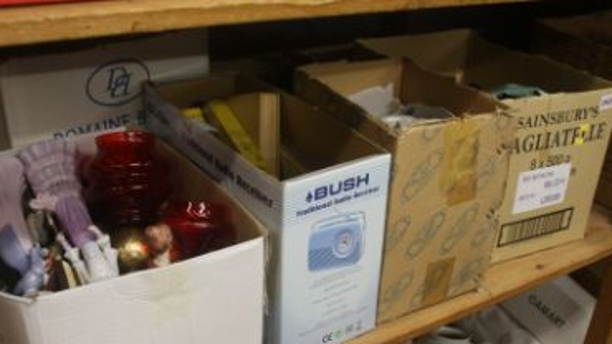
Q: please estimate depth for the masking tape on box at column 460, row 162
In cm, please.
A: 152.2 cm
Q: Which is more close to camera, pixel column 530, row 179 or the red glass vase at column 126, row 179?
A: The red glass vase at column 126, row 179
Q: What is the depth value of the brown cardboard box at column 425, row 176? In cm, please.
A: 149.7 cm
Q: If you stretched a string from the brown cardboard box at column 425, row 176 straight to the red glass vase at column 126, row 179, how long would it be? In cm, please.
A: 44.0 cm
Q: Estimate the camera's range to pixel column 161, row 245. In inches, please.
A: 54.4 in
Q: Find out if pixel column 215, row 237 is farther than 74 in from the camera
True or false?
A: False
